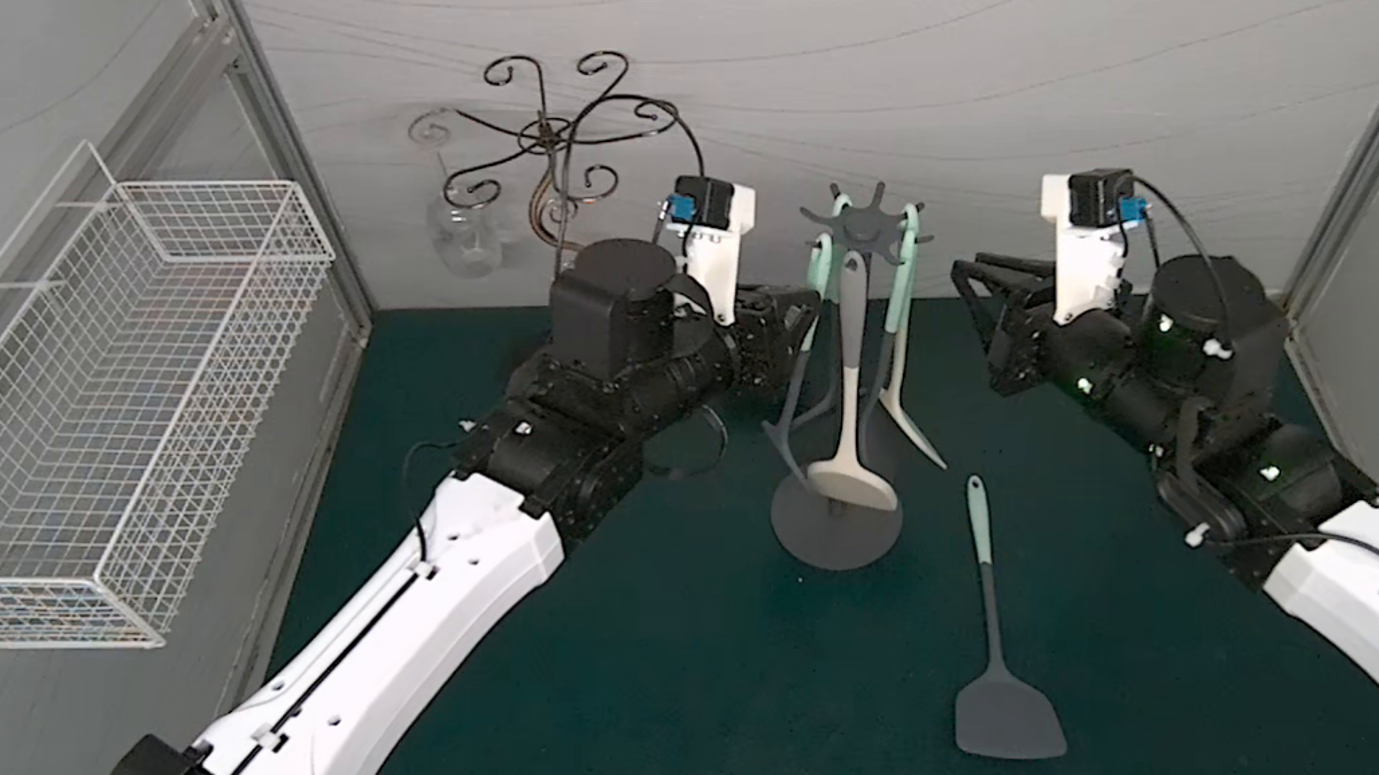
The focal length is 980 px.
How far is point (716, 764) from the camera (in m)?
0.876
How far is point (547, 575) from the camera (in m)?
0.530
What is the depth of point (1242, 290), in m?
0.514
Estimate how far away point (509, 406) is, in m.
0.567
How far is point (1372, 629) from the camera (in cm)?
48.2
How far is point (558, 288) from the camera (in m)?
0.535
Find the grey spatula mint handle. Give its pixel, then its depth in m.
(1001, 716), 0.886 m
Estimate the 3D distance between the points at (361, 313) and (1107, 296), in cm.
97.5
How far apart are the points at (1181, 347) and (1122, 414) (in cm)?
7.3
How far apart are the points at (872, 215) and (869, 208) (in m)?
0.008
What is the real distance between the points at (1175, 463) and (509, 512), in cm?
35.9
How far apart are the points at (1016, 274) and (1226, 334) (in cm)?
16.5
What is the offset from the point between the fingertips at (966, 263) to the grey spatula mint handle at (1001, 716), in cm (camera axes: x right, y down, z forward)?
6.5, 38.3, 19.3
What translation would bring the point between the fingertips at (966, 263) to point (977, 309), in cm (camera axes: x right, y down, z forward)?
0.3, 3.4, -2.3
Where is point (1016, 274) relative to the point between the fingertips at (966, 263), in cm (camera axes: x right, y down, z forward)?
2.2, 1.5, -5.7
